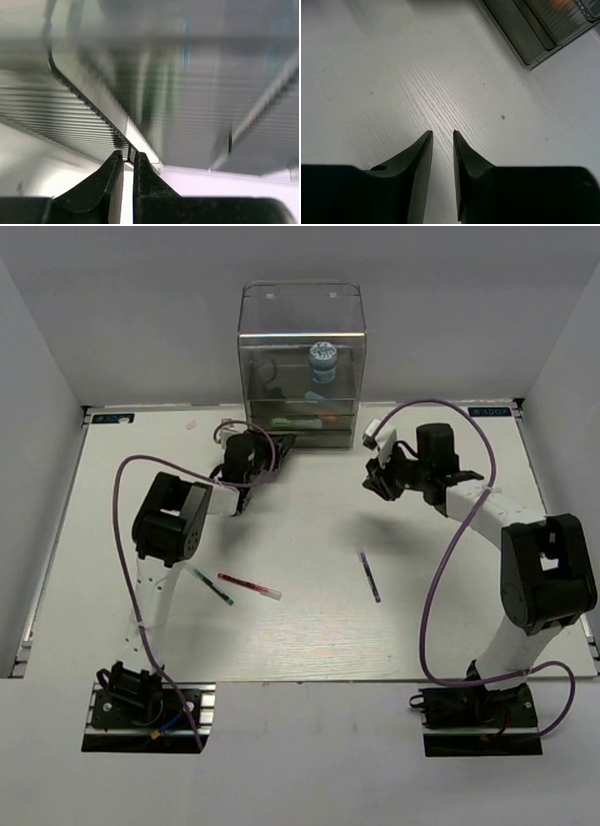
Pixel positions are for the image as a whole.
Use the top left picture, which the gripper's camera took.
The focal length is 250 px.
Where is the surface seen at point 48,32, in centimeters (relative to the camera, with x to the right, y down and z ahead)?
(-3.0, -2.3, 7.2)

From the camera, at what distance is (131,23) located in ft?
0.244

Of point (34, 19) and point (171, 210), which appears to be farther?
point (34, 19)

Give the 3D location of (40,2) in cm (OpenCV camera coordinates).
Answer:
(-3.2, -3.2, 7.4)

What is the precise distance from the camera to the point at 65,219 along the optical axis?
0.139ft

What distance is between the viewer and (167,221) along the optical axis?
0.103 ft

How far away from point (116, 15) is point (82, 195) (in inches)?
2.26

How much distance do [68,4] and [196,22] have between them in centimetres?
3.8

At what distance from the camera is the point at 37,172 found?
0.550 feet

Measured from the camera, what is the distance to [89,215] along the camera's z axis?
0.161ft

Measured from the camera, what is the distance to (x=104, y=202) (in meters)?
0.072

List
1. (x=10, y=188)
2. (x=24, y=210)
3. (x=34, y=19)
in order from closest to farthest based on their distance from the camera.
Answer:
(x=24, y=210) < (x=34, y=19) < (x=10, y=188)

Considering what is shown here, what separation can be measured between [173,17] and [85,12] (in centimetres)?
2.6

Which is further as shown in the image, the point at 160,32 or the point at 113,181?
the point at 113,181

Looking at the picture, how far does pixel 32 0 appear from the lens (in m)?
0.073

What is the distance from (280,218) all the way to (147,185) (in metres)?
0.060

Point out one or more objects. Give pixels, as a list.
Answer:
- ribbed clear drawer (105, 127)

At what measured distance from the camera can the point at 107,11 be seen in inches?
2.94
